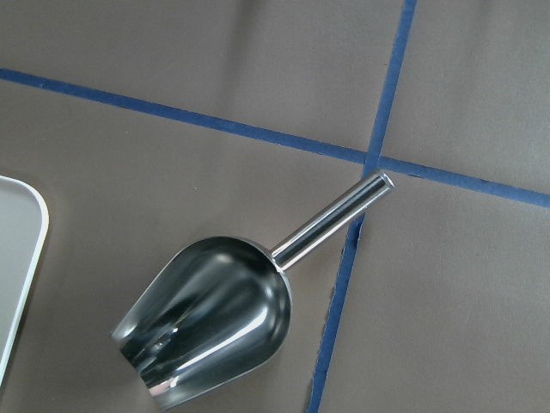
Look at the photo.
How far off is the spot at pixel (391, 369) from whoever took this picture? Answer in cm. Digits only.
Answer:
30.5
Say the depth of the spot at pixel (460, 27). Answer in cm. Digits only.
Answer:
32.4
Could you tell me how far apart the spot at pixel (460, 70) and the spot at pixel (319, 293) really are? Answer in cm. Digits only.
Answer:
21.2
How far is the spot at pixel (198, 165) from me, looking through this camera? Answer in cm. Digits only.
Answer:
32.7
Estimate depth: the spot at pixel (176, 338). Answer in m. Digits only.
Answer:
0.292
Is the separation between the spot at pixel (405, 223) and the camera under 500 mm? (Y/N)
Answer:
Y
